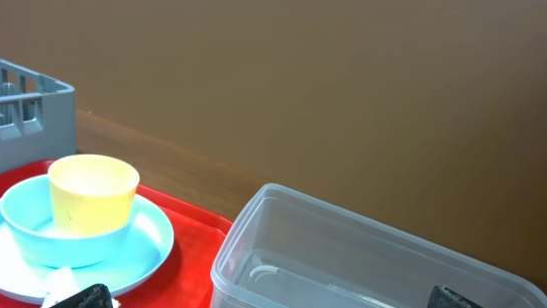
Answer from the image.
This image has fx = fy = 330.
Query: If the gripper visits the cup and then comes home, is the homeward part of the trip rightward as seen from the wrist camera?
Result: Yes
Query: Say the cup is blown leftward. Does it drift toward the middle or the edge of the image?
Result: The edge
